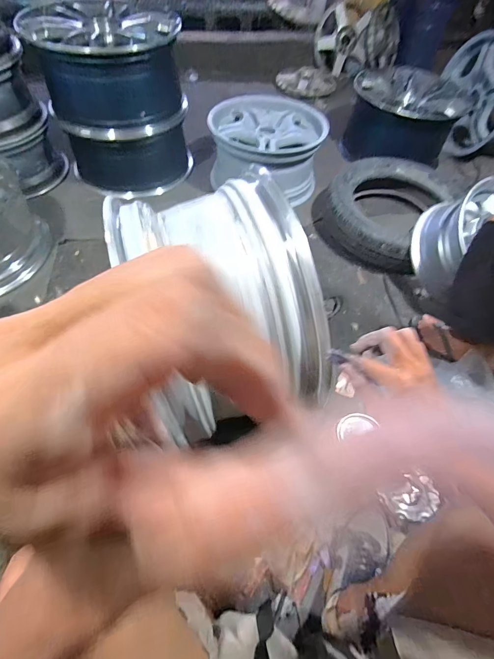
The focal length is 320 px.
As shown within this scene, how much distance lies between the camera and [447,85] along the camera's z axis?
51.10 inches

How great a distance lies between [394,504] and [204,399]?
572mm

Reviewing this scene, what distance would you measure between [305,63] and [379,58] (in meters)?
0.424

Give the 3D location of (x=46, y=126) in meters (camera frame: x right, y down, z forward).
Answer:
(-0.752, -0.763, 1.201)

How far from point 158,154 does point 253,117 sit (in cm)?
41.4

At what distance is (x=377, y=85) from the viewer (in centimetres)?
131.3

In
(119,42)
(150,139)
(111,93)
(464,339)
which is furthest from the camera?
(150,139)

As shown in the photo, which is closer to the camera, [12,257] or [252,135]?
[12,257]

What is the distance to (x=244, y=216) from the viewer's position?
1.455ft

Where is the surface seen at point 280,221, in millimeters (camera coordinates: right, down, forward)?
(45, -146, 430)

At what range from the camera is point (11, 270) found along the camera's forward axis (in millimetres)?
1039

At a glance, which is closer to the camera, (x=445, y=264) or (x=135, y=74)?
(x=445, y=264)

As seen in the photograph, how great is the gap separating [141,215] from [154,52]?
96.1 cm

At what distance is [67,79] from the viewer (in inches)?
41.36

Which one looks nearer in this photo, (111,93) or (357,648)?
(357,648)

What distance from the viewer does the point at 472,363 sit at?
2.636 ft

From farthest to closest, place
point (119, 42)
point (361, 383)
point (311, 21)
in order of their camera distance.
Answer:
1. point (311, 21)
2. point (119, 42)
3. point (361, 383)

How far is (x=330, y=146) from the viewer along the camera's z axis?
1.495 m

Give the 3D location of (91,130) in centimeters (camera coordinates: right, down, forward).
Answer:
(-56.6, -72.3, 116.1)

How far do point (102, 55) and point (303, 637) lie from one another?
1618mm

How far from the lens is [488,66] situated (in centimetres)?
122.3

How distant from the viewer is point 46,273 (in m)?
1.071

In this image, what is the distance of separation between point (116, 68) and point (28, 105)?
369 mm
